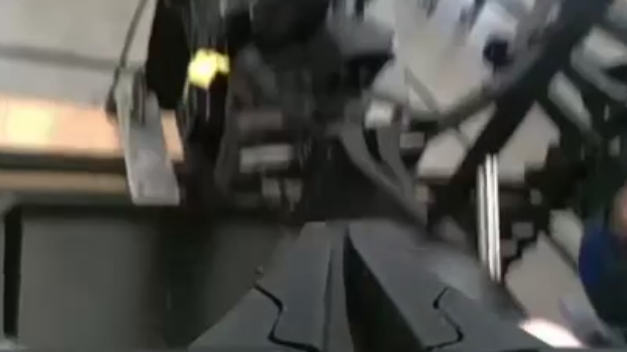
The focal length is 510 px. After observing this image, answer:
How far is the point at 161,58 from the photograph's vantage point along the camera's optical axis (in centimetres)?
62.9

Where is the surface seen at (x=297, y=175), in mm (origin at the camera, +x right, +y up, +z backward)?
(-11, 1, -344)

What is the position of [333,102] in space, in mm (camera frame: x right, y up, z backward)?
(14, 52, -356)

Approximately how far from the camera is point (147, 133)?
1.943ft

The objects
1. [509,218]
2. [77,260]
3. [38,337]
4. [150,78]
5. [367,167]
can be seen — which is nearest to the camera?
[367,167]

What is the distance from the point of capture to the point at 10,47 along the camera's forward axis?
7.260ft

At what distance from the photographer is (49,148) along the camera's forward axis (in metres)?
0.52

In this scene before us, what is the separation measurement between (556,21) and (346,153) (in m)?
0.39

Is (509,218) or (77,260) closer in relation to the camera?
(77,260)

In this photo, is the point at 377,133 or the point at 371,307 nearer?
the point at 371,307

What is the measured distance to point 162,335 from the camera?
425mm

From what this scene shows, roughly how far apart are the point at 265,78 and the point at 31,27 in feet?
8.26

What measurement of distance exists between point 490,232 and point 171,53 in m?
0.48

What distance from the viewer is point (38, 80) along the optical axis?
2.09 m

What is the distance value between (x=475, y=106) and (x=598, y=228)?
0.39 metres

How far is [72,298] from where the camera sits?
1.380 ft

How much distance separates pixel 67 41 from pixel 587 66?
2362mm

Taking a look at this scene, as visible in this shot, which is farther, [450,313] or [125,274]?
[125,274]

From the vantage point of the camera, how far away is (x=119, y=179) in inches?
20.97

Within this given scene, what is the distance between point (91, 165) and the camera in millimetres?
529

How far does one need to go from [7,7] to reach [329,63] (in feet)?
8.97

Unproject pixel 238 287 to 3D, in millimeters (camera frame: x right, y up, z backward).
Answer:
(-74, -109, -495)

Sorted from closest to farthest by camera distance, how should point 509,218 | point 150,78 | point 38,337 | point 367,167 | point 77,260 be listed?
point 367,167, point 38,337, point 77,260, point 150,78, point 509,218
